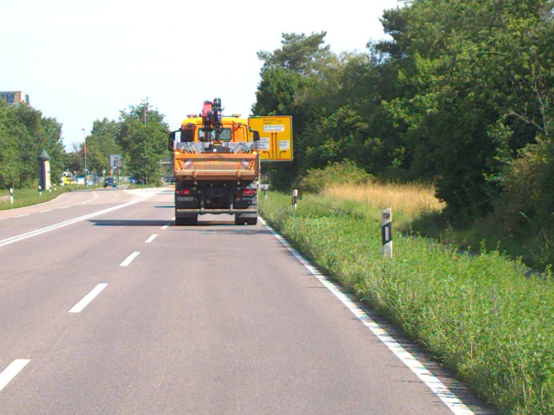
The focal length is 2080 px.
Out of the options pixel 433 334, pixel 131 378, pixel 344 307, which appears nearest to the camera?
pixel 131 378

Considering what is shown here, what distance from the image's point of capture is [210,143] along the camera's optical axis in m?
64.7

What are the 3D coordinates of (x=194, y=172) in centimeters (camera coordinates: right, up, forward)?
(-239, 102, 6055)

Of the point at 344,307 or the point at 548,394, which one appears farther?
the point at 344,307

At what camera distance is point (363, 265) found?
28610mm

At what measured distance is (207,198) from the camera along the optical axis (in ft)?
201

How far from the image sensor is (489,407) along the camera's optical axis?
13.6m

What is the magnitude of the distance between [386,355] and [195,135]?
142 feet

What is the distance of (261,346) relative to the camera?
18382 mm

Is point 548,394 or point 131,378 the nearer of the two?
point 548,394

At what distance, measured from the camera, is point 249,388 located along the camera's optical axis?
14616 mm

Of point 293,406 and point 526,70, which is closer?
point 293,406

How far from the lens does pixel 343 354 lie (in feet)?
57.1

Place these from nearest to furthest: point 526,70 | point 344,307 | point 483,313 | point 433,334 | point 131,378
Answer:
point 131,378, point 483,313, point 433,334, point 344,307, point 526,70

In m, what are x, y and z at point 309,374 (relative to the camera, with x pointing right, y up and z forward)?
(0.25, -1.26, 15.84)

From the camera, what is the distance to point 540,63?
51106 mm

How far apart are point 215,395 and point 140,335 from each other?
16.9 feet

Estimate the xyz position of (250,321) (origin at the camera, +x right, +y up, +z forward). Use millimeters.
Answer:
(-267, -1159, 21301)

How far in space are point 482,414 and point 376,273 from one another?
13.7 metres

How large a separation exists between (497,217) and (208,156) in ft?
37.9

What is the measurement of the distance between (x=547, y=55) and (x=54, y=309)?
21848 mm

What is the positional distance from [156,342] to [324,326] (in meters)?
2.65

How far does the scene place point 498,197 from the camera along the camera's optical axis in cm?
5196
